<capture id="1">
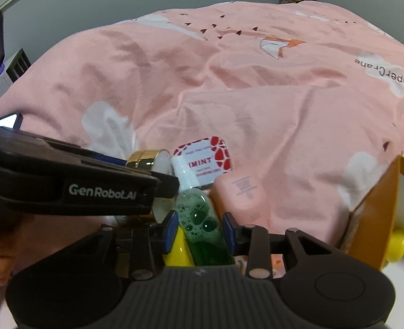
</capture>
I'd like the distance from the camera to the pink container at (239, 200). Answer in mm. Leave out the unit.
168
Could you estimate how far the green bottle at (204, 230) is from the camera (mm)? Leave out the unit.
139
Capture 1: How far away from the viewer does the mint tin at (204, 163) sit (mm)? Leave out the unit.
194
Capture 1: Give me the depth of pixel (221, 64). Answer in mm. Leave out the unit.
283
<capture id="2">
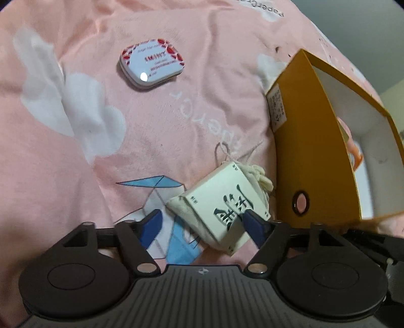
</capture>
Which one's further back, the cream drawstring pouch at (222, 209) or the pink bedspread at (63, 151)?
cream drawstring pouch
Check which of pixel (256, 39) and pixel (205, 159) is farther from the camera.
pixel (256, 39)
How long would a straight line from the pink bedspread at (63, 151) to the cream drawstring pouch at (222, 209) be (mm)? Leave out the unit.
128
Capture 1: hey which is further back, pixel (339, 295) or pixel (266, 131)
pixel (266, 131)
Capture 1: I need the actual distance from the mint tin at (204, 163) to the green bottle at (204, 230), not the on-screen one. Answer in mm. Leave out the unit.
73
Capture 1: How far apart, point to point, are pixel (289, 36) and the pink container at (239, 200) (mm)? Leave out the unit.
417
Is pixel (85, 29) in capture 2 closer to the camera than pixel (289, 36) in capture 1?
yes
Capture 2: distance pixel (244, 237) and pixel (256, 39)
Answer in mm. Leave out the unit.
287
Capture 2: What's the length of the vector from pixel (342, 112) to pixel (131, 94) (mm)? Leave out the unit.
355
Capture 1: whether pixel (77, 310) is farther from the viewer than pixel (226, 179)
no
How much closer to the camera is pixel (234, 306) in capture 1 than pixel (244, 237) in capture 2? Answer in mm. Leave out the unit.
114
